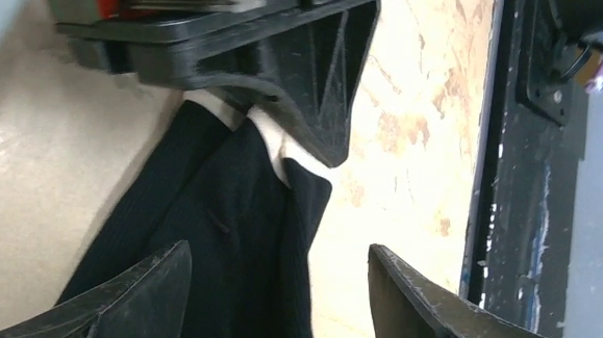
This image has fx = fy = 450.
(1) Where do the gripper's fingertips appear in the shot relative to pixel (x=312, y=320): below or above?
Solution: above
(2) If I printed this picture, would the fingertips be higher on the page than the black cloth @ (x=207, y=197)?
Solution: no
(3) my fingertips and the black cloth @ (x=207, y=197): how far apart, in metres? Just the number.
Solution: 0.050
